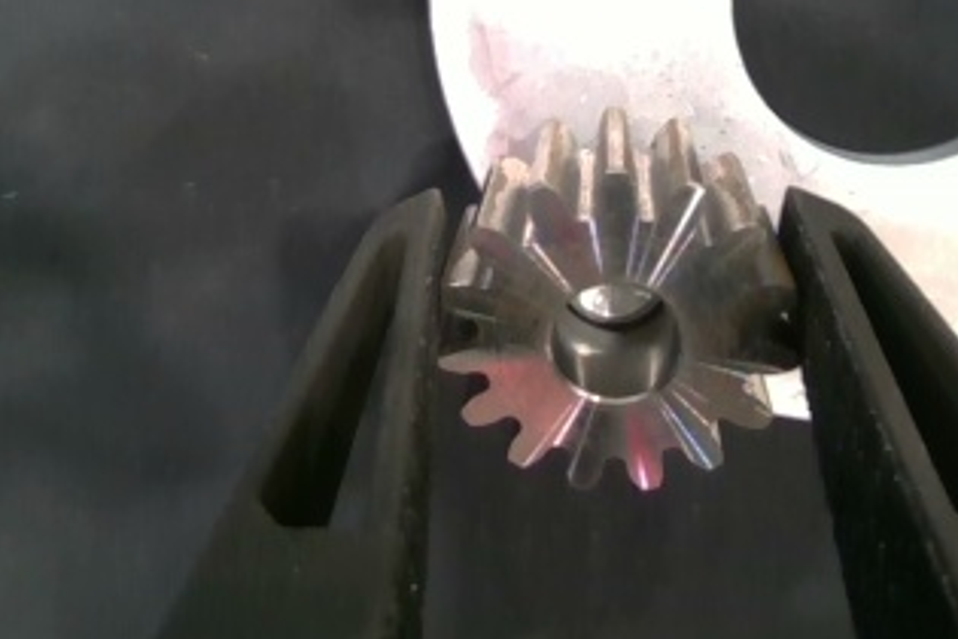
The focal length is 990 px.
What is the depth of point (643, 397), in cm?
11.3
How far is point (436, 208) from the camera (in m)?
0.116
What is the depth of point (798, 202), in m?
0.115
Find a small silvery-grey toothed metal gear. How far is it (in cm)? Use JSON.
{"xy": [615, 278], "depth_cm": 10.8}
